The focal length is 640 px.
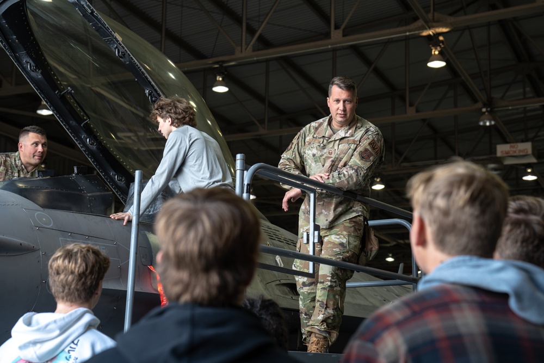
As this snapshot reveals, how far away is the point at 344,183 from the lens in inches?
195

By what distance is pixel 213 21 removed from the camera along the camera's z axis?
1532 centimetres

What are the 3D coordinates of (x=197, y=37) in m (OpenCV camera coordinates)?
(-2.09, -4.01, 17.80)

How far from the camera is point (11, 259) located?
420 centimetres

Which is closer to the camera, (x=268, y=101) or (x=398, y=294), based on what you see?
(x=398, y=294)

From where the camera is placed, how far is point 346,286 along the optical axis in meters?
5.88

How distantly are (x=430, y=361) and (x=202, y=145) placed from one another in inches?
127

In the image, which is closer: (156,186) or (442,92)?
(156,186)

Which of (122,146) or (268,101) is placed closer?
(122,146)

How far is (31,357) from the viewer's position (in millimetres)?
2471

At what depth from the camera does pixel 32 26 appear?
5.48m

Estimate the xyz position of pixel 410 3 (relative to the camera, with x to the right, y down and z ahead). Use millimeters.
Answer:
(2758, -3544, 12688)

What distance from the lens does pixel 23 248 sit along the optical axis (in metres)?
4.30

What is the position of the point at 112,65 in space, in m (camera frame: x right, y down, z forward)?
(-1.45, -1.06, 5.81)

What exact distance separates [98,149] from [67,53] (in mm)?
932

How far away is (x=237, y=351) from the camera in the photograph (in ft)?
5.09

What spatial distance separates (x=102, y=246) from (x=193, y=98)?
7.98ft

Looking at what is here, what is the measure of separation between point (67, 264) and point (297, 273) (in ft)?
6.81

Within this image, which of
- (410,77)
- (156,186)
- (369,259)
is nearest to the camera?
(156,186)

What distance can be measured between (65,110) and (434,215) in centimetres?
465

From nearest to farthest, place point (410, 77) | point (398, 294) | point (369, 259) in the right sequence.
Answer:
point (369, 259), point (398, 294), point (410, 77)

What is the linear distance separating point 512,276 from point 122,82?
4817 mm

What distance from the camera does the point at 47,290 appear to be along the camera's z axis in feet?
14.4
